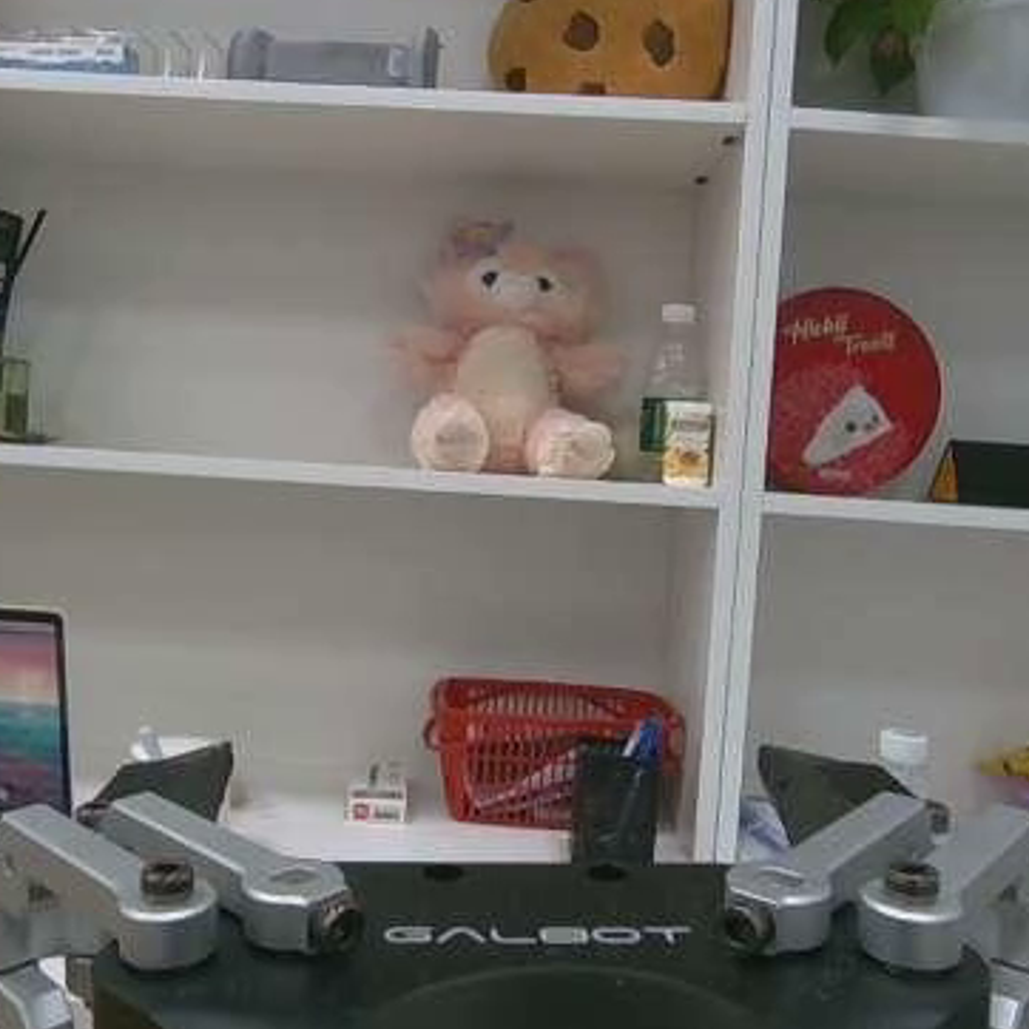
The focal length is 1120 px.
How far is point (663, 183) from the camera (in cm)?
118.3
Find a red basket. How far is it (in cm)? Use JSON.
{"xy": [504, 737], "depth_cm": 106.6}
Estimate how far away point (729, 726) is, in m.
1.001
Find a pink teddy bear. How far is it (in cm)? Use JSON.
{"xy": [510, 353], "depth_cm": 111.6}
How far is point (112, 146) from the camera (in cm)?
116.0
